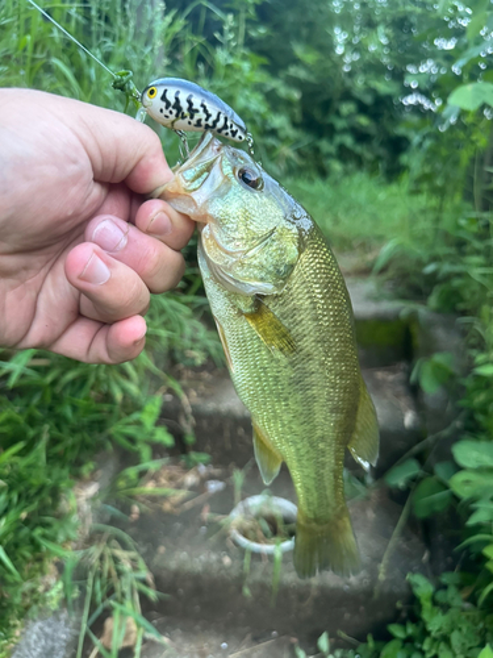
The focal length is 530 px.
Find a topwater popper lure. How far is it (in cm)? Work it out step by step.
Pixel: (192, 111)
Edges: (143, 90), (251, 137)
Apparent span = sqrt((251 - 143)^2 + (137 - 90)^2) = 118 px
Actual span ≈ 6.9 cm
Distance = focal length * actual span / apparent span = 530 * 6.9 / 118 = 31.0 cm
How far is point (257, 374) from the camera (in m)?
0.403
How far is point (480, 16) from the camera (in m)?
0.514
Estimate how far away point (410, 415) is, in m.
0.723
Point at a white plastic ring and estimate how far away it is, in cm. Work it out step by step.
Pixel: (260, 511)
Edges: (239, 545), (284, 499)
Apparent span = sqrt((284 - 239)^2 + (545 - 499)^2) = 64 px
Actual span ≈ 7.7 cm
Distance = focal length * actual span / apparent span = 530 * 7.7 / 64 = 63.8 cm
